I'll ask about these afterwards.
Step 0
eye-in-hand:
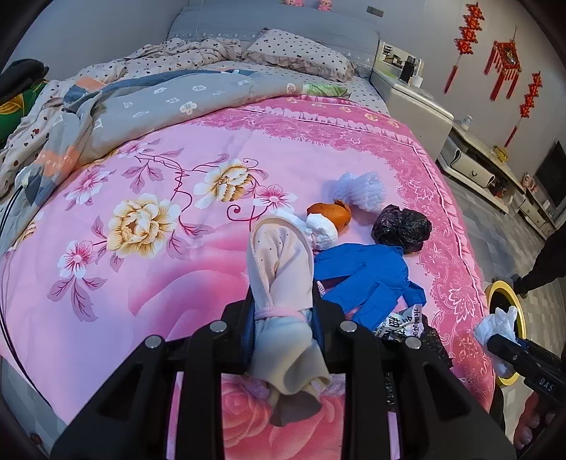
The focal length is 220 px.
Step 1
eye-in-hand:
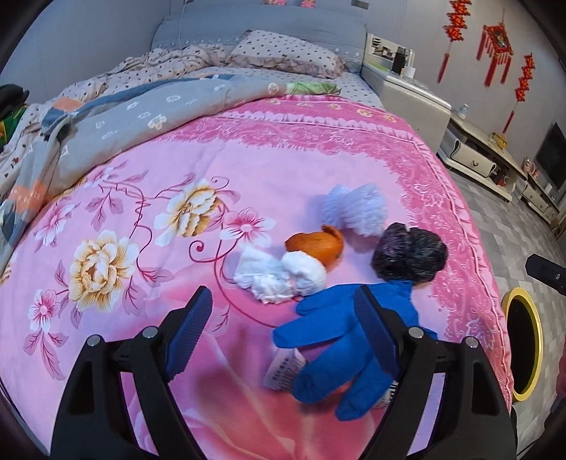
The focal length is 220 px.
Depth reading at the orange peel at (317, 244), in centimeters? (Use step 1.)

Approx. 20 centimetres.

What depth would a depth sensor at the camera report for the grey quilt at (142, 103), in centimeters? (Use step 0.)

Approx. 44 centimetres.

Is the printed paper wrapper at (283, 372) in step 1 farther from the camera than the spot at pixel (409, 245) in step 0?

No.

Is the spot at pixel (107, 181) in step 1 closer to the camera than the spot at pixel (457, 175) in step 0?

Yes.

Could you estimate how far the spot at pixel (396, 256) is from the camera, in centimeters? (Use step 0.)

Approx. 22 centimetres.

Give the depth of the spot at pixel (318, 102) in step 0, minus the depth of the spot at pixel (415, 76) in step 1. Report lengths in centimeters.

-86 centimetres.

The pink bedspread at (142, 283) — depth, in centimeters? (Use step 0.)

Approx. 19 centimetres.

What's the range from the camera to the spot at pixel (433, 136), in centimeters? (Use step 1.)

Approx. 96 centimetres.

